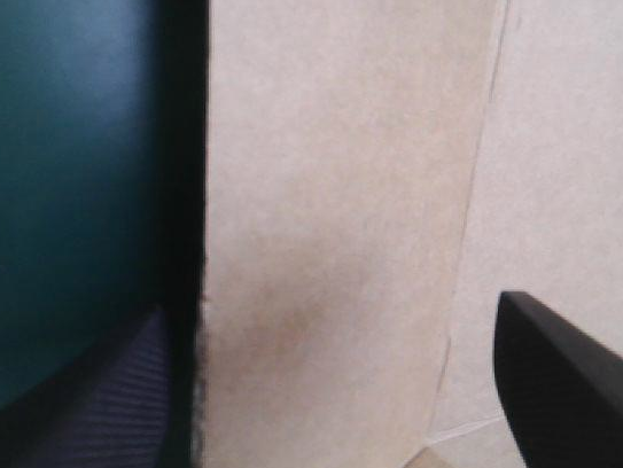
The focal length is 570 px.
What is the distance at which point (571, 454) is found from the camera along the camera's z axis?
9.0 cm

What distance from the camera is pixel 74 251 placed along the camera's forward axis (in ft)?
0.421

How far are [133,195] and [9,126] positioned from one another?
28 mm

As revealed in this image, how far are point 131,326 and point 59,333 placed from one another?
0.116ft

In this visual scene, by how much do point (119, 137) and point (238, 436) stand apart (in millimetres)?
78

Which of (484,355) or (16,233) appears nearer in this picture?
(16,233)

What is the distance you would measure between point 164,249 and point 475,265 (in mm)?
108

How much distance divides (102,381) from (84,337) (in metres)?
0.049

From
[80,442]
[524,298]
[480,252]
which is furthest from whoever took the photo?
[480,252]

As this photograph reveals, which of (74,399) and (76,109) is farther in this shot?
(76,109)

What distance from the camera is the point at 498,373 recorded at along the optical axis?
0.393 feet

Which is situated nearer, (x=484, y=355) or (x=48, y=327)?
(x=48, y=327)

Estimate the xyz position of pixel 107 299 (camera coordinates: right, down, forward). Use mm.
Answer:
(-47, 15, 135)

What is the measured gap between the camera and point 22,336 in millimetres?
129

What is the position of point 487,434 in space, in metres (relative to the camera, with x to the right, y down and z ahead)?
(0.069, 0.078, 0.230)

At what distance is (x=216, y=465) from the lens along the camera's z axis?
5.67 inches

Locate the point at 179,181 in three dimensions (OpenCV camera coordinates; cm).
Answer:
(-3.1, -1.2, 13.4)

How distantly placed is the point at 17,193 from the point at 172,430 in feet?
0.238

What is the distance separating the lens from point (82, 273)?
0.429 feet

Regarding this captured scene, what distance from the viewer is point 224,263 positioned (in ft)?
0.419

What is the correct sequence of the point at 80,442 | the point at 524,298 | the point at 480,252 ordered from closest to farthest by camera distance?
the point at 80,442 → the point at 524,298 → the point at 480,252

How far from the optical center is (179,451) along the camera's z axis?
0.156m

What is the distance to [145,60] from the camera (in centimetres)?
12.2
